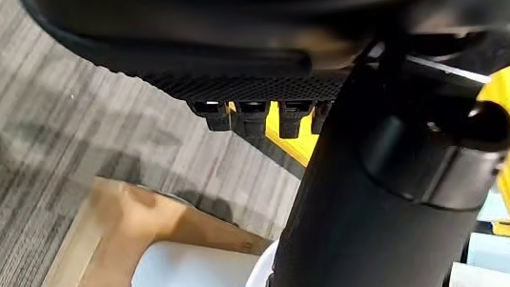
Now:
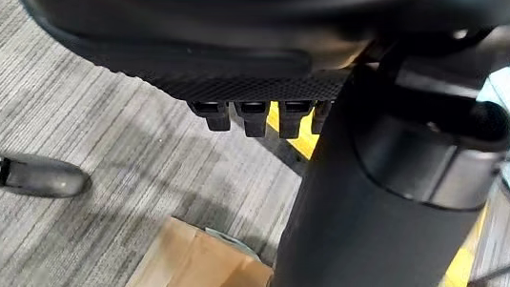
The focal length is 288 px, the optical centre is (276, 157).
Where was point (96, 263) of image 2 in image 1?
[22, 230]
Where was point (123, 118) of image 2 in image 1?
[24, 74]
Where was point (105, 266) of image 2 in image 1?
[32, 232]
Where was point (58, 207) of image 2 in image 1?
out of view
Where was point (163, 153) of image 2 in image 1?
[77, 111]
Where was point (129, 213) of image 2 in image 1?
[49, 176]
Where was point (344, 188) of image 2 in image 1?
on the gripper
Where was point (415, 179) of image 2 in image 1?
on the gripper
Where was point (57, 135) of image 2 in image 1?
out of view
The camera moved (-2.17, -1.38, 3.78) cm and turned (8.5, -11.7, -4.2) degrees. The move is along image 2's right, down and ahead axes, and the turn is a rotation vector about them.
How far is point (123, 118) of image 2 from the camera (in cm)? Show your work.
In image 1: (24, 74)
Lens distortion: small
Without the rotation = (24, 74) rotated by (-8.5, 11.7, 4.2) degrees = (123, 113)
Shift in y = 113 - 118 = -5 px, too small to triangulate
Depth ~ 56.0 cm
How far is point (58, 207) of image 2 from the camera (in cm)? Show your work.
In image 1: out of view, so can't triangulate
Depth ~ 49.9 cm
